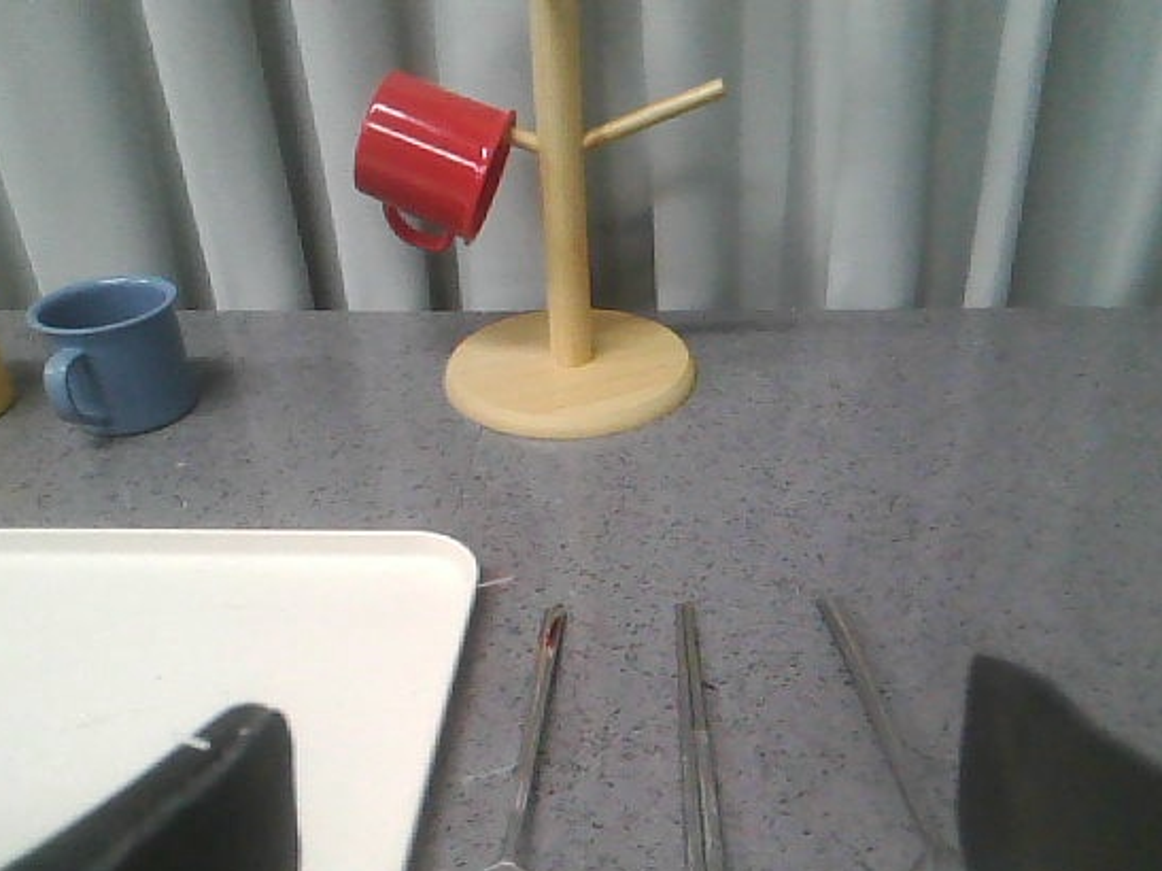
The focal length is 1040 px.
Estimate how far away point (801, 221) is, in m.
0.696
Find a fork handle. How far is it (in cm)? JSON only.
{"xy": [551, 627], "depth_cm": 44.3}
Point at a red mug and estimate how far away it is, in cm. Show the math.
Position in the image: (434, 147)
Edge pixels: (357, 141), (496, 189)
Apparent size = sqrt((496 - 357)^2 + (189 - 141)^2) = 147 px
True size ≈ 7.5 cm
Distance from the camera = focal length * true size / apparent size = 1040 * 7.5 / 147 = 53.1 cm
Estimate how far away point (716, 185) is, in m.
0.675
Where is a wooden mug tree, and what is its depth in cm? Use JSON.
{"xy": [570, 370], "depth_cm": 61.7}
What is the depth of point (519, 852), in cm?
35.2
